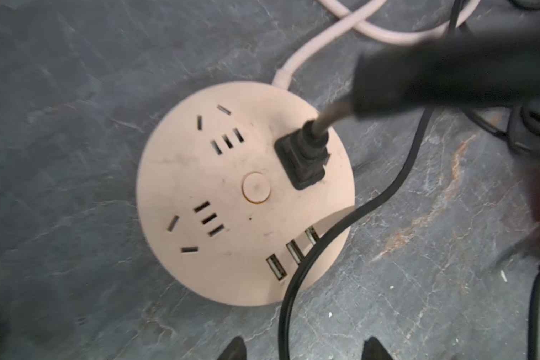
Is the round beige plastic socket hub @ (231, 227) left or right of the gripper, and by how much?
left by 37 mm
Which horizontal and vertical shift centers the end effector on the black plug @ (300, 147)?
left by 3 mm; up by 64 mm
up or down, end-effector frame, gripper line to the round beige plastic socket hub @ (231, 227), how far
up by 28 mm
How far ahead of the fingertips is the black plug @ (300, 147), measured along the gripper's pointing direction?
41 mm
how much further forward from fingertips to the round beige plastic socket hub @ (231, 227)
39 mm
